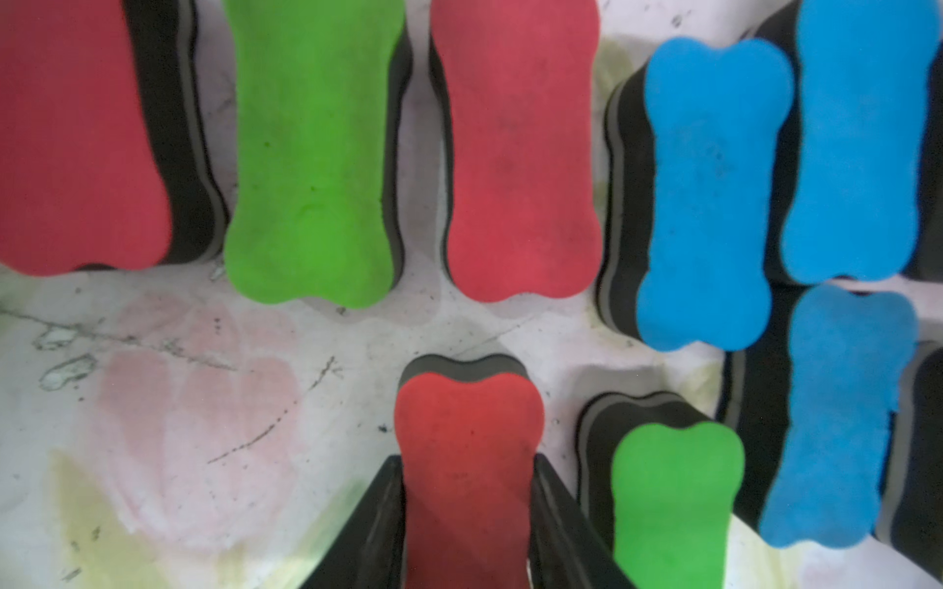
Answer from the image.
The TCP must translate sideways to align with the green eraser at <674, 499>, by 58mm right.
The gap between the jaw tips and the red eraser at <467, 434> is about 21mm.
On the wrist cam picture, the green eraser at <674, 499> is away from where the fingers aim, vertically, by 3mm down.
